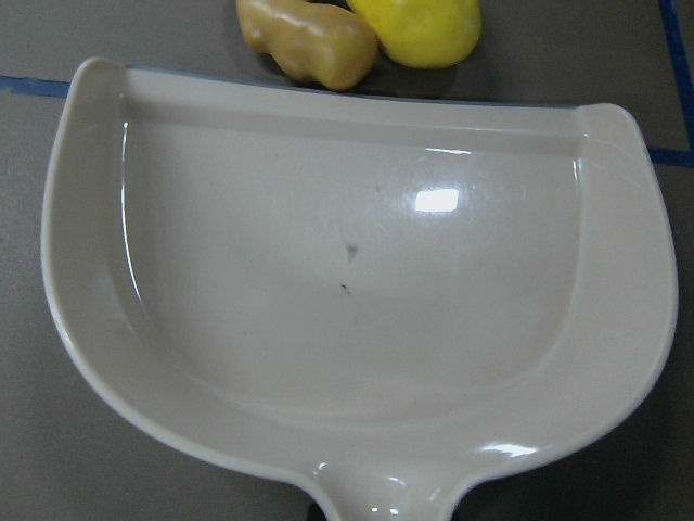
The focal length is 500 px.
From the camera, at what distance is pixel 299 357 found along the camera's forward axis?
203 mm

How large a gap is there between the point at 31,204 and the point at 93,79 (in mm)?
61

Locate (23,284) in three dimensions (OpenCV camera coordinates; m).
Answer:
(-0.135, 0.009, 0.209)

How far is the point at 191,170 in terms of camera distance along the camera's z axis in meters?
0.22

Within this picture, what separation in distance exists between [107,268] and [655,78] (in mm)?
298

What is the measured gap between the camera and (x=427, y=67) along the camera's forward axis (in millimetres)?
257

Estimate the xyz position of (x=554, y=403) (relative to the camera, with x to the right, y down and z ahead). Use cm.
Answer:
(7.8, 5.3, 19.0)

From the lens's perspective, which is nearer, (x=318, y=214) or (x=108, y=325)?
(x=108, y=325)

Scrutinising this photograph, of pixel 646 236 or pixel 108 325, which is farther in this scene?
pixel 646 236

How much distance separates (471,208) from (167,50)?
0.564 feet

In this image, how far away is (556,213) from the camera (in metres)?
0.23

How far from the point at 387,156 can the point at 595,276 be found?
0.348ft

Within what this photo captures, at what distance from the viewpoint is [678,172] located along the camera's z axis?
0.26m

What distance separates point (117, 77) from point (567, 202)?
21.2cm

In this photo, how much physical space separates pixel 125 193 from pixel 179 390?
90 mm

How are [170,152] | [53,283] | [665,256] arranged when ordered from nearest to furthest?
1. [53,283]
2. [665,256]
3. [170,152]

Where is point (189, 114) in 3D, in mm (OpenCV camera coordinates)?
(-71, -67, 228)

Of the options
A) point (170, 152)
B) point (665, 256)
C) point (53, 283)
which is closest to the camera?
point (53, 283)

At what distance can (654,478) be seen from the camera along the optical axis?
0.675 feet

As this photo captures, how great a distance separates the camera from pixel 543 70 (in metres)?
0.28

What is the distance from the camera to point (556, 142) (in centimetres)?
24.5

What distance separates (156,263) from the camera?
0.21 m

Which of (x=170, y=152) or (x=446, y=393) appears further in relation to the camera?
(x=170, y=152)
